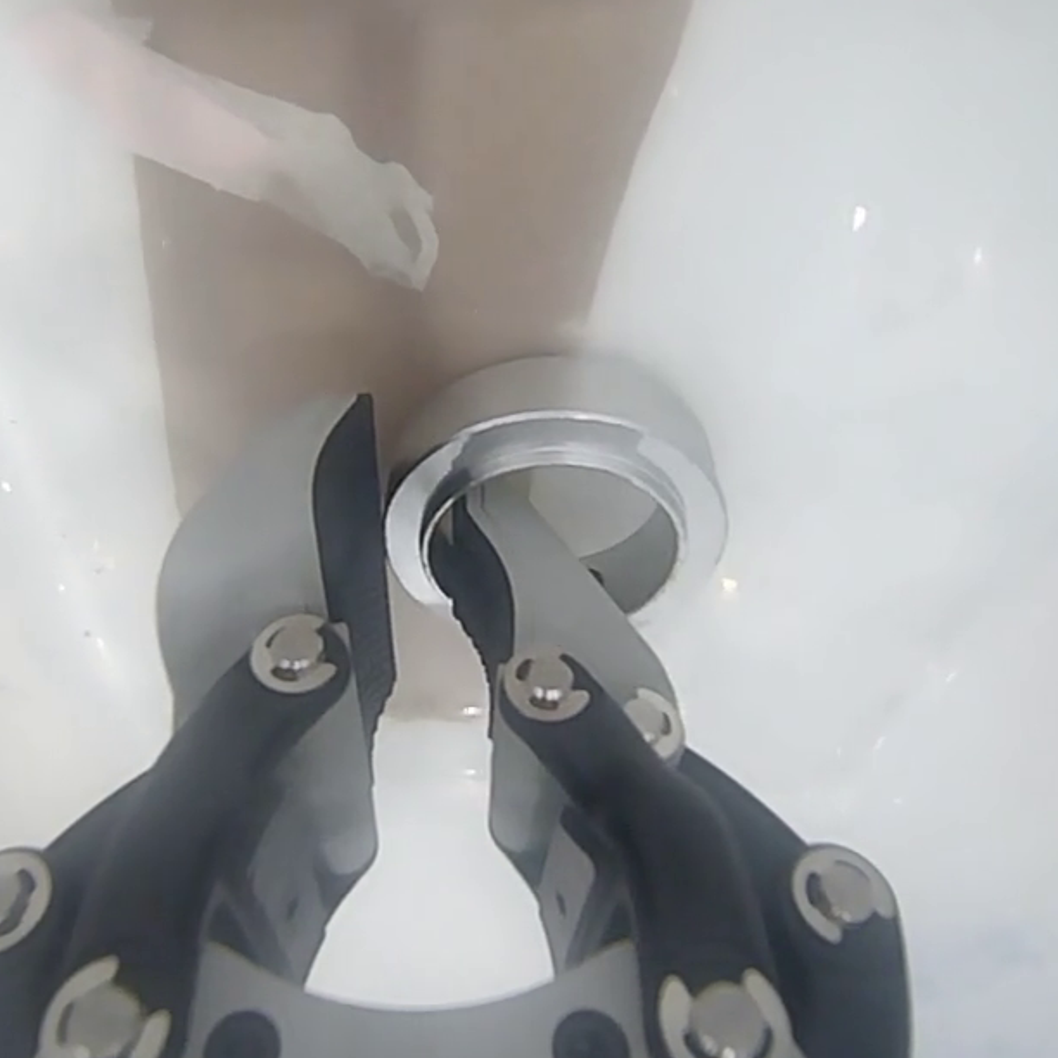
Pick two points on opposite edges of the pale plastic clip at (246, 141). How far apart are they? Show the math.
Real size ≈ 5.4 cm
Edge pixels: (22, 29), (438, 237)
Size in pixels = sqrt((438 - 22)^2 + (237 - 29)^2) = 465 px
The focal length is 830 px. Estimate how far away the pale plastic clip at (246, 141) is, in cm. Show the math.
Distance = focal length * real size / size in pixels = 830 * 5.4 / 465 = 9.6 cm
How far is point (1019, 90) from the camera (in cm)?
9.2
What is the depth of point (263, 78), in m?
0.096
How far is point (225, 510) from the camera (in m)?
0.110
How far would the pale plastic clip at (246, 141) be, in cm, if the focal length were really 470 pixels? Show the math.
Distance = focal length * real size / size in pixels = 470 * 5.4 / 465 = 5.5 cm
